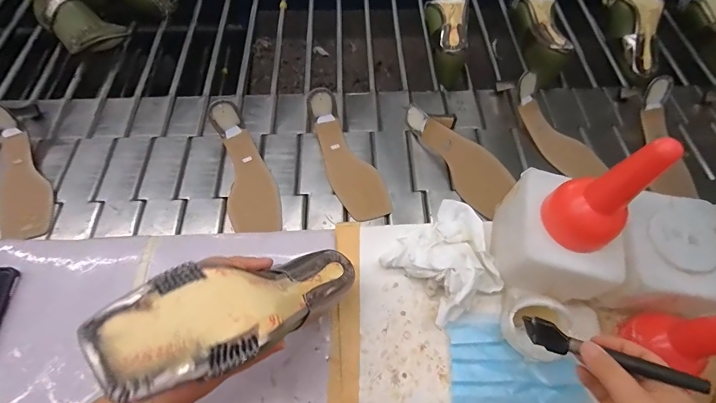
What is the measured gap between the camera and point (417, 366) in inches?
16.17

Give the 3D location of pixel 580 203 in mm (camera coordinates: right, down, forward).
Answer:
(218, 2, 344)

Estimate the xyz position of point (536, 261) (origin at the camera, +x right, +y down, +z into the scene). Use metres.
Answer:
(0.184, 0.062, 0.363)

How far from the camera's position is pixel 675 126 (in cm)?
65.9

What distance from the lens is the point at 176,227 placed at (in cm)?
54.3

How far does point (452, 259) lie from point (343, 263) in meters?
0.131

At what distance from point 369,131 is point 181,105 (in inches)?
14.13

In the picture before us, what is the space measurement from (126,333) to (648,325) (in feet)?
1.594

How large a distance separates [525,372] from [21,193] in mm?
768

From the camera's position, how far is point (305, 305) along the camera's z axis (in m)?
0.330

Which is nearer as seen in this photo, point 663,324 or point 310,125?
point 663,324

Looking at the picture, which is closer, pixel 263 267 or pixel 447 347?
pixel 263 267

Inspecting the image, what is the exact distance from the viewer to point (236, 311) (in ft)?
0.881

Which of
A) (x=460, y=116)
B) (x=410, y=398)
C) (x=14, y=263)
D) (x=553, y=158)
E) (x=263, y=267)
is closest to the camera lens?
(x=263, y=267)

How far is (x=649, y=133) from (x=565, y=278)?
1.447 feet

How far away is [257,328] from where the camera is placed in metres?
0.268

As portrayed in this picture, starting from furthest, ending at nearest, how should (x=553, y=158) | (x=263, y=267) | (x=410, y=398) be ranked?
1. (x=553, y=158)
2. (x=410, y=398)
3. (x=263, y=267)

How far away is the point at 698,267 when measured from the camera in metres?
0.353

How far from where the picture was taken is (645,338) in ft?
1.220

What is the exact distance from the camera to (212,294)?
26.8 centimetres

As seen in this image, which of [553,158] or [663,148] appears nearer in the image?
[663,148]

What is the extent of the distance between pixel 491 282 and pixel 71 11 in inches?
35.31

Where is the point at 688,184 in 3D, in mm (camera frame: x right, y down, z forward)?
(543, -28, 575)
